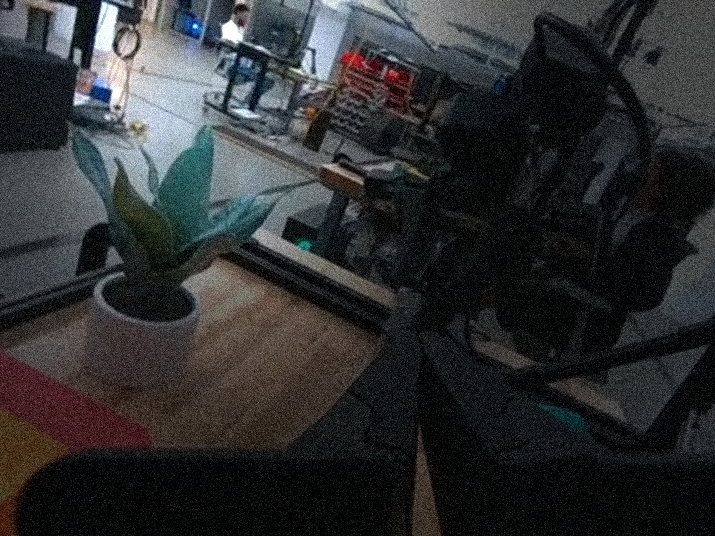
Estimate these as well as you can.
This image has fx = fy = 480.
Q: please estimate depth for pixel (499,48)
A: about 466 cm
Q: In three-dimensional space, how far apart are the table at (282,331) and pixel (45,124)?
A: about 321 cm
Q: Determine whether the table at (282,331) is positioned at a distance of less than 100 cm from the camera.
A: yes
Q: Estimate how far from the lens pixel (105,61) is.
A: about 408 cm
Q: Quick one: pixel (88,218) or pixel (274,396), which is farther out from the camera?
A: pixel (88,218)
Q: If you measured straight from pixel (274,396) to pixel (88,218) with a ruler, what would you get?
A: about 250 cm
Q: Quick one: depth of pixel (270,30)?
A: about 465 cm
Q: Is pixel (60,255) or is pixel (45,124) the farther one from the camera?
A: pixel (45,124)
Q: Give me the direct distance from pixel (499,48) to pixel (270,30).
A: about 223 cm
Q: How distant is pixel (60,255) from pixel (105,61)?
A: about 261 cm
